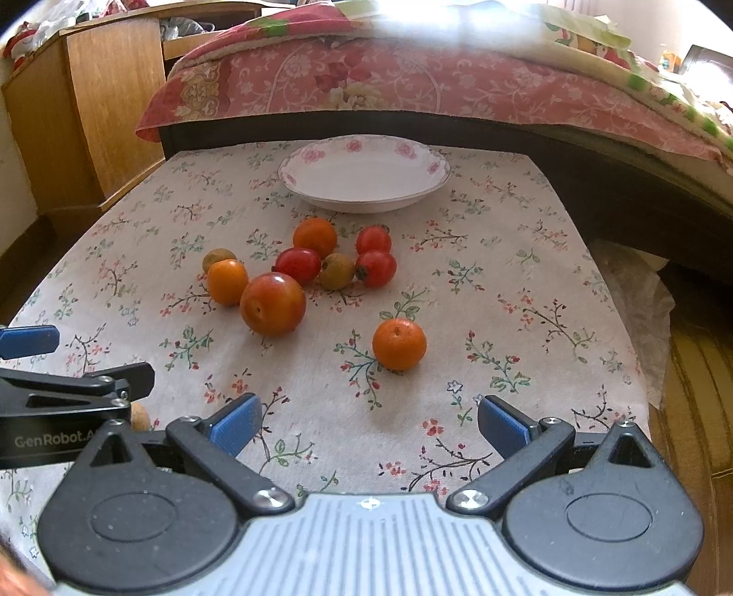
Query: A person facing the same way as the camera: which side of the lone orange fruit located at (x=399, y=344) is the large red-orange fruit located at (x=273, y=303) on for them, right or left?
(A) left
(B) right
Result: A
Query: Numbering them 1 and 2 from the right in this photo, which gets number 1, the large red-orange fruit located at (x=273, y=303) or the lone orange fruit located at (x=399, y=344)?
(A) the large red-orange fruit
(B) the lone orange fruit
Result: B
